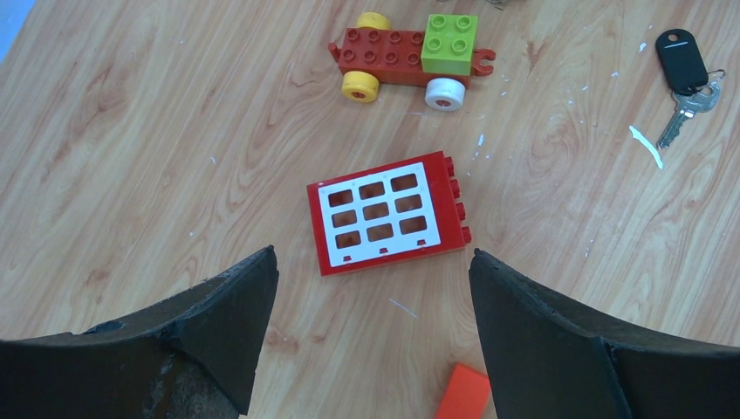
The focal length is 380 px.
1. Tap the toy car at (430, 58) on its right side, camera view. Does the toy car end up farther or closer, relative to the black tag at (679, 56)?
farther
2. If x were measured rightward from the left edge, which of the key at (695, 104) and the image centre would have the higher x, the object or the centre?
the object
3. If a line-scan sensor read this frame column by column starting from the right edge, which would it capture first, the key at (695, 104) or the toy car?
the key
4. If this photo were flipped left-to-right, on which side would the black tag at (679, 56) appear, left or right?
left
